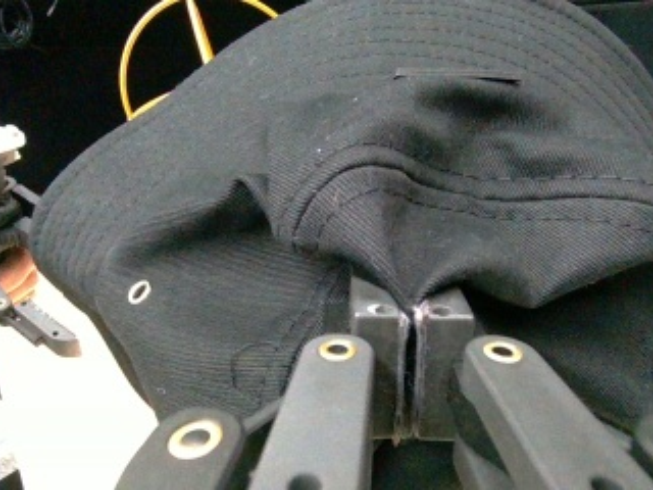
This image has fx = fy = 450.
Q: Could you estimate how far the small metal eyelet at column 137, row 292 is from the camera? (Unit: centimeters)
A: I'd estimate 11.1 cm.
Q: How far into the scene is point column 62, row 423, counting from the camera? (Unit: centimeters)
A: Somewhere near 34.7 cm.
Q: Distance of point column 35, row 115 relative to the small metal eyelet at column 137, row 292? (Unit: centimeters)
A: My estimate is 120.5 cm.
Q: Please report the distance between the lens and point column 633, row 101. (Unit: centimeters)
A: Close to 11.6 cm.
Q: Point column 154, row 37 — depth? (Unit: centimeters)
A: Roughly 117.9 cm from the viewpoint.
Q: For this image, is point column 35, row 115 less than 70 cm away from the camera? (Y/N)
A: N
